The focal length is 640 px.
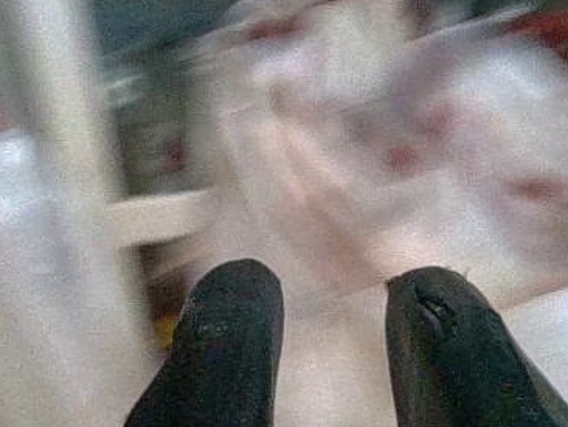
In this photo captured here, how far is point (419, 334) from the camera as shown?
0.076 metres

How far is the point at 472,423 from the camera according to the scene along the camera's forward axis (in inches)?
2.50

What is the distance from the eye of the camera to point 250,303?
80 millimetres

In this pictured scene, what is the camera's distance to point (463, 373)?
6.8 cm

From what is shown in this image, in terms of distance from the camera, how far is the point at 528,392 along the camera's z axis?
0.065 metres

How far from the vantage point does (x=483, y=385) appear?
66 mm

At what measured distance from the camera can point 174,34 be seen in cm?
85.5

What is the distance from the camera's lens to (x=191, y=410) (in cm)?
6.4
